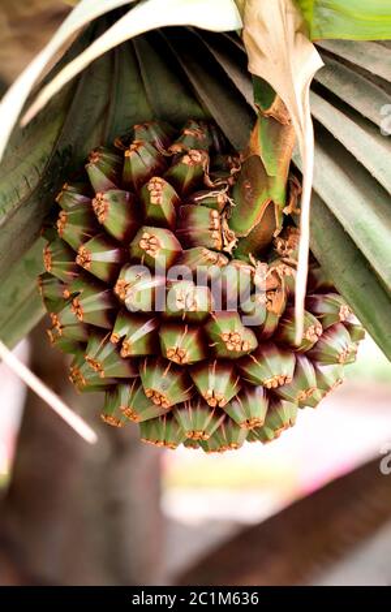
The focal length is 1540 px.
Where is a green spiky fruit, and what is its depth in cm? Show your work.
Pixel: (188, 296)
Opposite edges: (91, 153), (279, 434)
Apparent span = sqrt((279 - 91)^2 + (434 - 153)^2) = 338 px
Physical span: about 18.5 cm
Depth = focal length * physical span / apparent span = 1540 * 18.5 / 338 = 84.3 cm
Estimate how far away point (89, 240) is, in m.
0.847
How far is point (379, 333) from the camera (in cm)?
81.6
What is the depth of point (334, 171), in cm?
83.0
